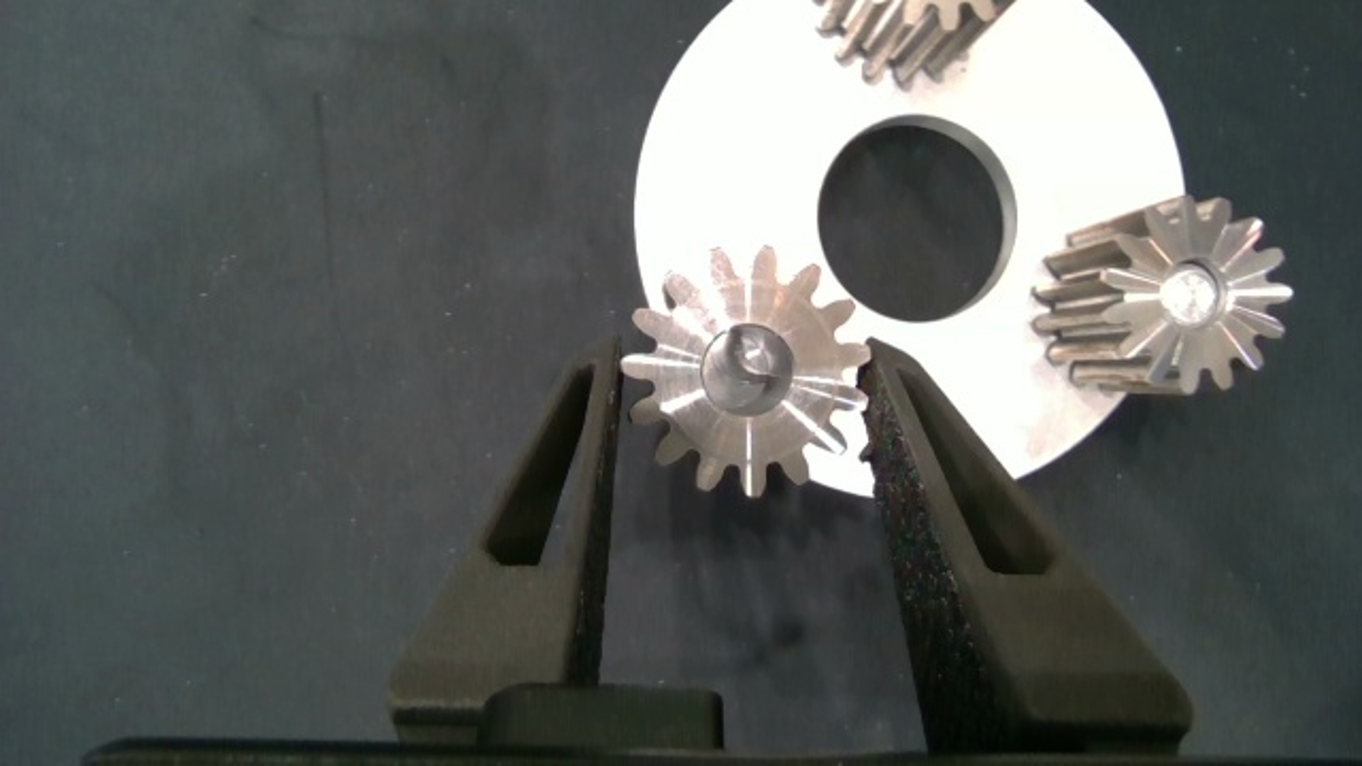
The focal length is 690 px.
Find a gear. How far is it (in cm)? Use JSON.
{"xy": [750, 364], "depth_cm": 11.4}
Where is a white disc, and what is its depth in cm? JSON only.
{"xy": [1048, 103], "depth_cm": 17.1}
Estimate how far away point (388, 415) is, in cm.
17.0
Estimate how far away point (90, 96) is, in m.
0.164
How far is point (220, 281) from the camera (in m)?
0.166
